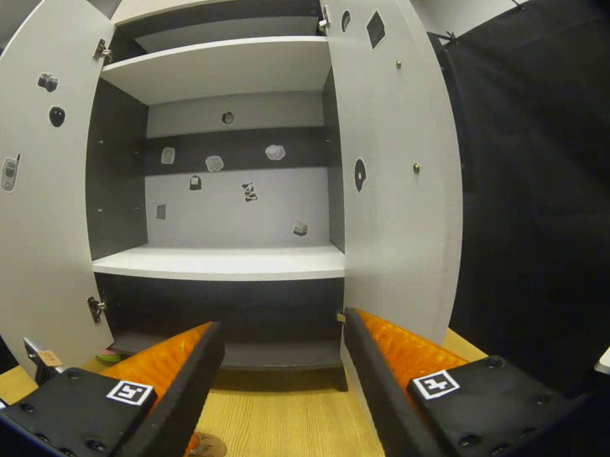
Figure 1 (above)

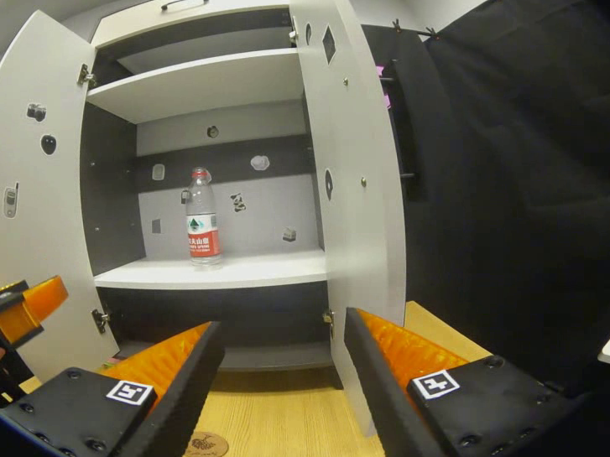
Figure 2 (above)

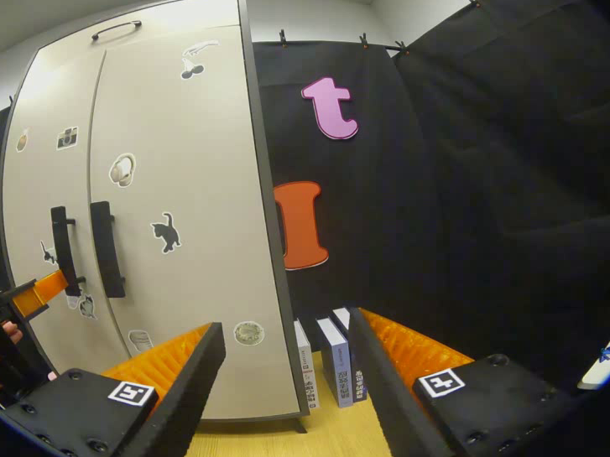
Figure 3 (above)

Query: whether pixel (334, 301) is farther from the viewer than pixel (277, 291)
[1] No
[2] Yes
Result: 2
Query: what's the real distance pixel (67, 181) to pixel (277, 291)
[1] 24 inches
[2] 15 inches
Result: 2
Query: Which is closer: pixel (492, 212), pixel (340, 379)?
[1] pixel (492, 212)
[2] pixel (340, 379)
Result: 2
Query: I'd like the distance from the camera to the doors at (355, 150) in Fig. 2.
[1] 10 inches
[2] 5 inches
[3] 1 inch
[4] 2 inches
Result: 1
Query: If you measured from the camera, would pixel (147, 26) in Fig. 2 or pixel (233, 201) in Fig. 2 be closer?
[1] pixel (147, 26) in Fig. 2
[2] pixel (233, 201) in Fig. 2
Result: 1
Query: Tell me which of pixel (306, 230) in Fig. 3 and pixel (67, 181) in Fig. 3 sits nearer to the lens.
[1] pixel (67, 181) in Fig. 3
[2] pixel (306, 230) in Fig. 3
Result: 1
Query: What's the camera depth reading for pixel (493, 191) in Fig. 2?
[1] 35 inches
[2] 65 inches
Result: 1
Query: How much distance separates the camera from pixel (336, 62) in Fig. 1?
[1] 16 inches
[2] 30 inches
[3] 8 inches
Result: 1
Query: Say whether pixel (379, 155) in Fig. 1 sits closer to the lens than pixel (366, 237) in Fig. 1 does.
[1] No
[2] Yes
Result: 2
